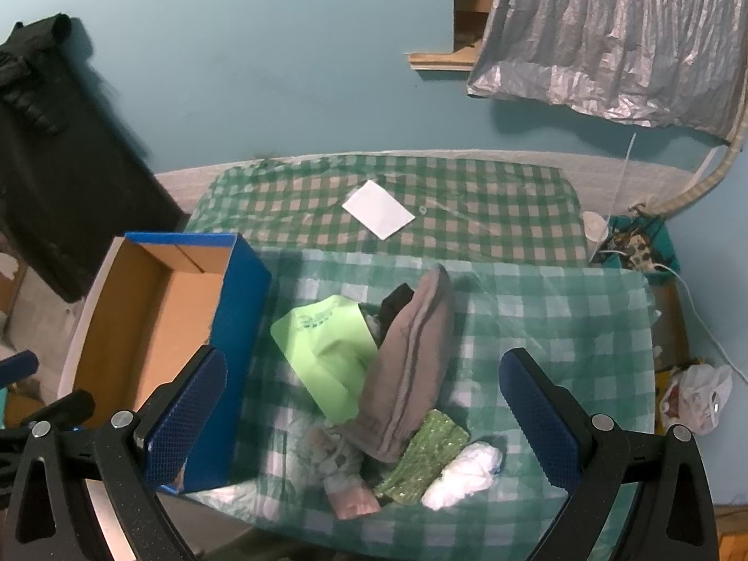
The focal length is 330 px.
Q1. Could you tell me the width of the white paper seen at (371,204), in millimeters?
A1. About 115 millimeters, judging by the image.

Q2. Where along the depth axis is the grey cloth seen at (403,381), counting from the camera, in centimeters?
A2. Roughly 29.7 centimeters from the viewpoint.

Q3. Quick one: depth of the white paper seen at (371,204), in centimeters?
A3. 91.1 centimeters, roughly.

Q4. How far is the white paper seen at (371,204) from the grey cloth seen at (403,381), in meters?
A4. About 0.668 meters apart.

